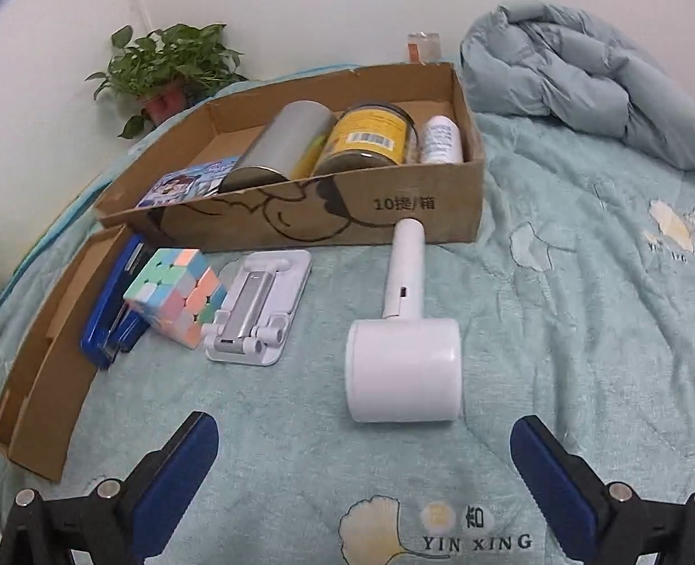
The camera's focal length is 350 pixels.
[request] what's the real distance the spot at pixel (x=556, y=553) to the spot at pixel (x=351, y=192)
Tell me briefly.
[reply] They're about 27.2 cm apart.
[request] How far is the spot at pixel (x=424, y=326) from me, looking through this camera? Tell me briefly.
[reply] It's roughly 17.3 cm from the lens.
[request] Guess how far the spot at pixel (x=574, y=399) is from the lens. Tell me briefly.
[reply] Around 16.3 cm.
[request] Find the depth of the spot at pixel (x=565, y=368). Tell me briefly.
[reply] Looks like 18.0 cm.
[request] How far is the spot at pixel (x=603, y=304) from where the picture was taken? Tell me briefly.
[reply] Roughly 20.4 cm from the viewpoint.
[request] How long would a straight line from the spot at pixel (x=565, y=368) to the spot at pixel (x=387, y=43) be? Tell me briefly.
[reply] approx 100.2 cm
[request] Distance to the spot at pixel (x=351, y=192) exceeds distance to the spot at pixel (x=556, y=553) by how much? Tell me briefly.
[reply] Something like 15.5 cm.
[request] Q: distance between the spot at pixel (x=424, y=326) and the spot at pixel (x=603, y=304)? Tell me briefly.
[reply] Best guess: 15.1 cm.
